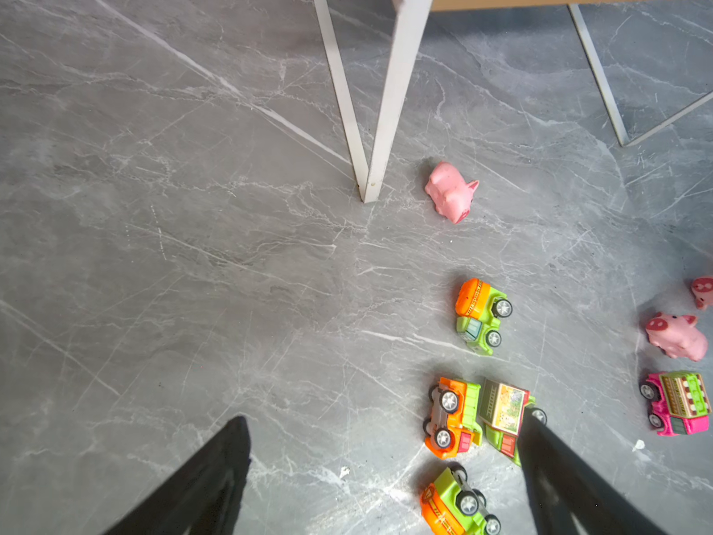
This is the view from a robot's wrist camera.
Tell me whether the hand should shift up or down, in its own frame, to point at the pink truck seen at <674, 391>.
Down

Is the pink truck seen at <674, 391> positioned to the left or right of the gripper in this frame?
Right

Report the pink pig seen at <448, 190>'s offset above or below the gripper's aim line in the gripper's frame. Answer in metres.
Up by 0.029 metres

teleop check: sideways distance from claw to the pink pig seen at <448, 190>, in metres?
Right by 0.048 metres

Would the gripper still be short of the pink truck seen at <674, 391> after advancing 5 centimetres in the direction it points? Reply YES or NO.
YES

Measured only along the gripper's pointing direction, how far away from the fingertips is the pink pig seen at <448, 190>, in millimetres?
About 172 millimetres

